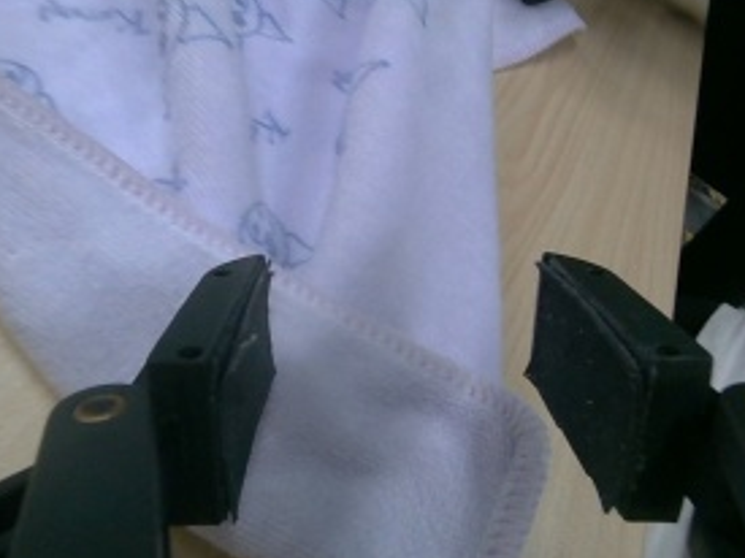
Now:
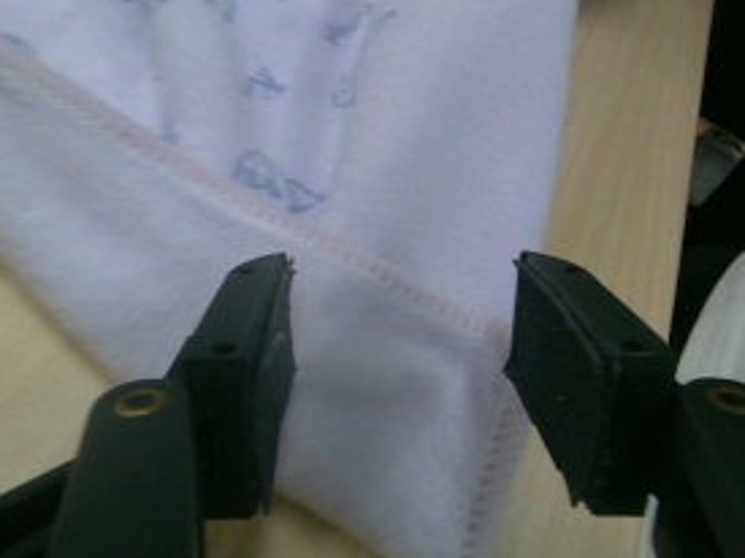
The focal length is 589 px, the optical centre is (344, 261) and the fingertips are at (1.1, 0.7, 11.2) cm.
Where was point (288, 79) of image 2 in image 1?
[293, 124]
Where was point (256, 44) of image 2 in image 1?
[263, 87]
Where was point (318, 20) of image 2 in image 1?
[327, 65]
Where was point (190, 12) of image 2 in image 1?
[209, 55]
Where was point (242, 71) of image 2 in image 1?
[250, 116]
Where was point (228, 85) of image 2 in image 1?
[240, 132]
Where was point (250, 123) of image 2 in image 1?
[256, 171]
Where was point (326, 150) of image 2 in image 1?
[323, 200]
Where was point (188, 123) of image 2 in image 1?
[197, 170]
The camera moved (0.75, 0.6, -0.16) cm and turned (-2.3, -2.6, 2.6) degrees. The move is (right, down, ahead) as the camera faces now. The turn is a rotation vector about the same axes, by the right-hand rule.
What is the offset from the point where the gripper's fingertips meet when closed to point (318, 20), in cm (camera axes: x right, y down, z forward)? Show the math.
In image 1: (327, 65)
Lens distortion: small
Corrected for the turn = (327, 65) rotated by (2.3, 2.6, -2.6) degrees = (344, 39)
Disparity in x = 344 - 318 = 26 px
Pixels from centre = 344 - 344 = 0 px
Depth = (focal length * move right - pixels from centre * move ahead) / disparity = (589 * 0.75 - 0 * (-0.16)) / 26 = (441.75 - 0) / 26 = 441.75 / 26 = 17.0 cm
Right of the camera = (x - centre x) * depth / focal length = (318 - 344) * 17.0 / 589 = -0.8 cm
Down from the camera = (y - centre y) * depth / focal length = (20 - 261) * 17.0 / 589 = -7.0 cm
Offset = (right, down, depth) - fingertips = (-0.8, -7.0, 17.0) - (1.1, 0.7, 11.2) = (-1.9, -7.7, 5.8) cm
Between the fingers? no
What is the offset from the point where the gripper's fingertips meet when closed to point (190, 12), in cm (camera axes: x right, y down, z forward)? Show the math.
In image 1: (209, 55)
Lens distortion: small
Corrected for the turn = (209, 55) rotated by (2.3, 2.6, -2.6) degrees = (225, 36)
Disparity in x = 225 - 190 = 35 px
Pixels from centre = 225 - 344 = -119 px
Depth = (focal length * move right - pixels from centre * move ahead) / disparity = (589 * 0.75 - (-119) * (-0.16)) / 35 = (441.75 - 19.04) / 35 = 422.71 / 35 = 12.1 cm
Right of the camera = (x - centre x) * depth / focal length = (190 - 344) * 12.1 / 589 = -3.2 cm
Down from the camera = (y - centre y) * depth / focal length = (12 - 261) * 12.1 / 589 = -5.1 cm
Offset = (right, down, depth) - fingertips = (-3.2, -5.1, 12.1) - (1.1, 0.7, 11.2) = (-4.3, -5.8, 0.9) cm
Between the fingers? no
